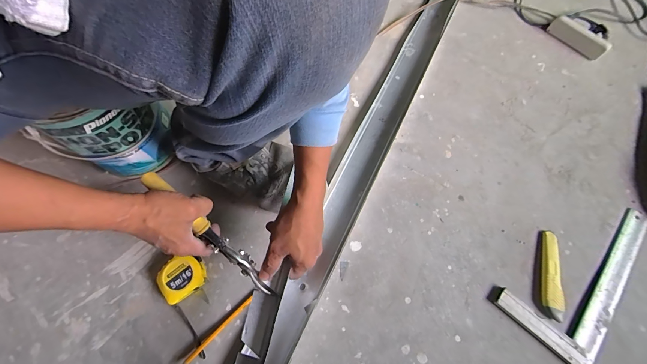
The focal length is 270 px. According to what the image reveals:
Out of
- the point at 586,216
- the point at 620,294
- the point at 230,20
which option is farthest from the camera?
the point at 586,216

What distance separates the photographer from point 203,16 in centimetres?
11.4

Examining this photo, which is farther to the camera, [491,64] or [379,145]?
[491,64]

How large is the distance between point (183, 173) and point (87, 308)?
0.277 m

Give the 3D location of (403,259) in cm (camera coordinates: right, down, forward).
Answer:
(15.0, 14.5, 50.8)

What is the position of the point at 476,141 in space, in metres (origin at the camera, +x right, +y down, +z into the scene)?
(0.344, -0.092, 0.614)

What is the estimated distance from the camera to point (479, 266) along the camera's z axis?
20.01 inches

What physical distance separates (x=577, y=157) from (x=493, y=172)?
19.8 cm

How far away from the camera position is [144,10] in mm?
119

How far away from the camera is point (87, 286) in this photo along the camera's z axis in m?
0.473

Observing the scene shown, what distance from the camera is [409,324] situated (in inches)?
18.40

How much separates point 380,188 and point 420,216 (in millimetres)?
96

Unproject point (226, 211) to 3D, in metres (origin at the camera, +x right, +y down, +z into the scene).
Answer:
(-0.188, 0.058, 0.530)

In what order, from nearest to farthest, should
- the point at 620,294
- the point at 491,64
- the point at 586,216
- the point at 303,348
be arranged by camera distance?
the point at 303,348, the point at 620,294, the point at 586,216, the point at 491,64

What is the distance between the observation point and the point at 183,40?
12.7 cm

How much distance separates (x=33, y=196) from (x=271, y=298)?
11.23 inches

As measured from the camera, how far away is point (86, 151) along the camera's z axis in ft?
1.473

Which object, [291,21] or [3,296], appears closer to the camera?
[291,21]

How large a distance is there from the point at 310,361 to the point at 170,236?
29.9cm

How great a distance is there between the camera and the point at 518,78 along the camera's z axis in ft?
2.286

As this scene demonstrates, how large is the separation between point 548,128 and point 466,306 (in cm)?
45.6

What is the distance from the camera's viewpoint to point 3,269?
48.0cm

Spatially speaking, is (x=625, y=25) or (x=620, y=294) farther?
(x=625, y=25)
